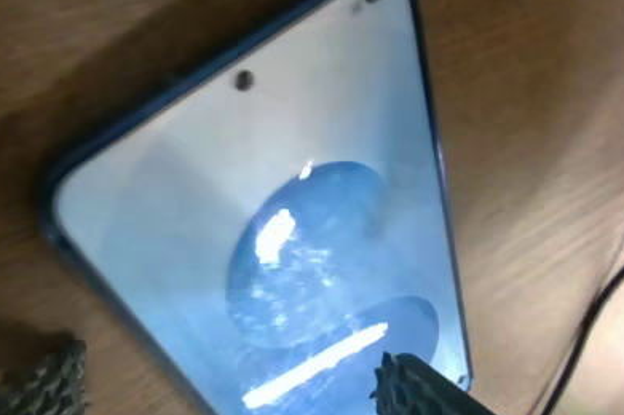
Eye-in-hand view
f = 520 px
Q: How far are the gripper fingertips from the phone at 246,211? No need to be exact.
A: It's 3 cm.
